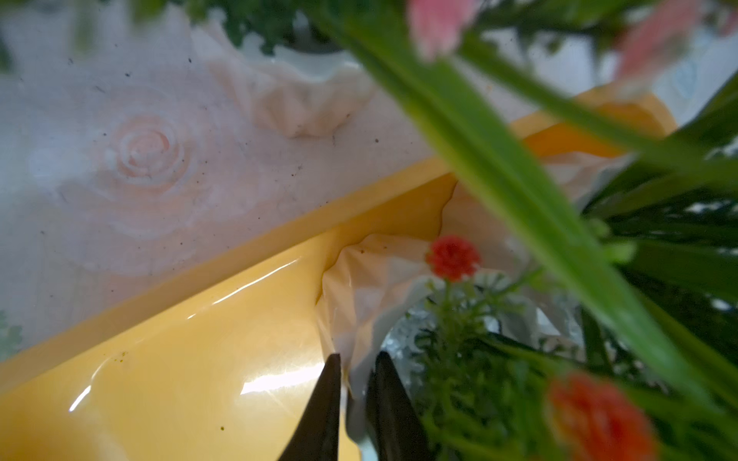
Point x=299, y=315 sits 163 mm from the camera.
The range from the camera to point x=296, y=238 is 152 mm.
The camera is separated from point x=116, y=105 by 131 mm.
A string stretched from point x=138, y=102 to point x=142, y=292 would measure 94 mm.
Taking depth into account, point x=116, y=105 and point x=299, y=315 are 143 mm apart.
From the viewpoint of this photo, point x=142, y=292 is 142 mm away.
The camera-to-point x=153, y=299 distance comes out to 143 mm.
